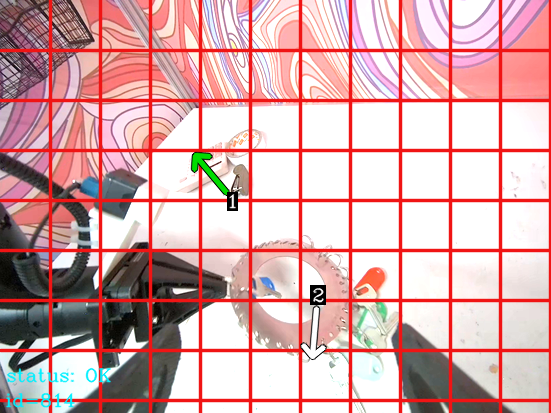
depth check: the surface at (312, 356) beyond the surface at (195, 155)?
No.
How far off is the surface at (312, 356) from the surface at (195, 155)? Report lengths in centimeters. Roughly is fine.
48
